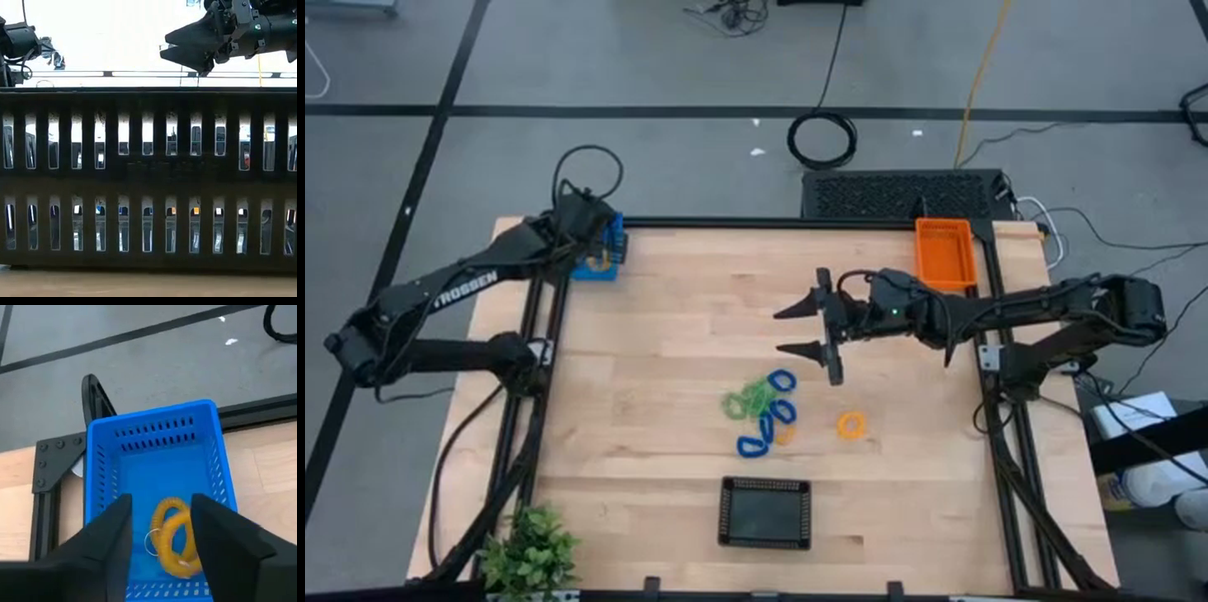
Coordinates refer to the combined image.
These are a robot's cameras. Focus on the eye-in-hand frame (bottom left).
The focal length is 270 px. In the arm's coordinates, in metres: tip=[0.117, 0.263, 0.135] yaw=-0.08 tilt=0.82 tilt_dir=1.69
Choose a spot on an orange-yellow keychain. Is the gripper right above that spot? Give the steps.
Orange-yellow keychain: pixel (172, 540)
Spot straight below the gripper: (180, 546)
Gap right in the picture ≈ -0.006 m
Gap up in the picture ≈ 0.005 m
Picture right, in the arm's axes = (cos(yaw), sin(yaw)) = (cos(-0.08), sin(-0.08)) = (0.997, -0.080)
Picture up, in the arm's axes = (-sin(yaw), cos(yaw)) = (0.080, 0.997)
Move = gap right · picture right + gap up · picture up = -0.006 · (0.997, -0.080) + 0.005 · (0.080, 0.997) = (-0.006, 0.005) m
Goal = tip + move = (0.117, 0.263) + (-0.006, 0.005) = (0.111, 0.268) m
Distance to move = √((-0.006)² + 0.005²) = 0.008 m
Lined up (within 0.02 m)? 0.008 < 0.02, so yes
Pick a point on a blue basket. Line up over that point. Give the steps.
Blue basket: pixel (108, 462)
Spot straight below the gripper: (180, 546)
Gap right in the picture ≈ -0.061 m
Gap up in the picture ≈ 0.075 m
Picture right, in the arm's axes = (cos(yaw), sin(yaw)) = (cos(-0.08), sin(-0.08)) = (0.997, -0.080)
Picture up, in the arm's axes = (-sin(yaw), cos(yaw)) = (0.080, 0.997)
Move = gap right · picture right + gap up · picture up = -0.061 · (0.997, -0.080) + 0.075 · (0.080, 0.997) = (-0.055, 0.080) m
Goal = tip + move = (0.117, 0.263) + (-0.055, 0.080) = (0.062, 0.343) m
Distance to move = √((-0.055)² + 0.080²) = 0.097 m
Lined up to begin with (within 0.02 m)? 0.097 ≥ 0.02, so no
